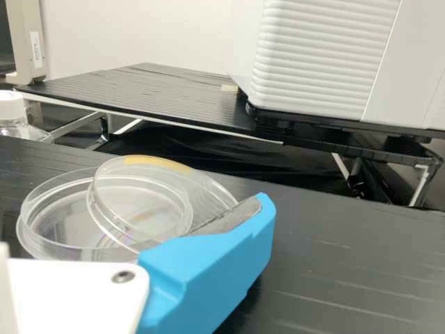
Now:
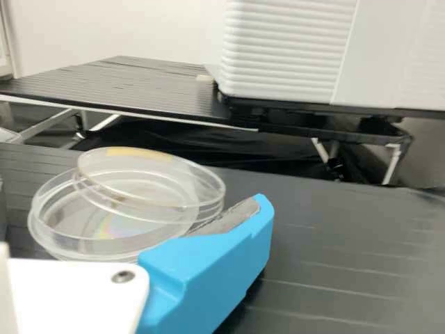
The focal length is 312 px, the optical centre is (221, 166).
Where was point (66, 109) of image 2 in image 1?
[93, 112]
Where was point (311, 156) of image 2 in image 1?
[332, 171]
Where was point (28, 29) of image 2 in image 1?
[60, 33]
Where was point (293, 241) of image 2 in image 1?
[324, 260]
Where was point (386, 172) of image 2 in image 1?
[413, 194]
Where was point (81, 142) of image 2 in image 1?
[105, 145]
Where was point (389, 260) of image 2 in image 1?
[423, 286]
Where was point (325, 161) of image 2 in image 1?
[346, 178]
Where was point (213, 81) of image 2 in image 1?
[238, 92]
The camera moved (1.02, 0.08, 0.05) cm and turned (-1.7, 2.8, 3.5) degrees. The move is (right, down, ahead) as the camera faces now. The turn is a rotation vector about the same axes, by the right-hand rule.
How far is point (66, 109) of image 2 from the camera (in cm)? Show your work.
Match in image 1: (93, 112)
Lens distortion: small
Corrected for the turn = (93, 112) rotated by (1.7, -2.8, -3.5) degrees = (71, 110)
Shift in x = 71 - 66 = 5 px, too small to triangulate
Depth ≈ 73.6 cm
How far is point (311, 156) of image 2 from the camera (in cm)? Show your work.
Match in image 1: (332, 171)
Lens distortion: small
Corrected for the turn = (332, 171) rotated by (1.7, -2.8, -3.5) degrees = (315, 156)
Shift in x = 315 - 311 = 4 px, too small to triangulate
Depth ≈ 92.1 cm
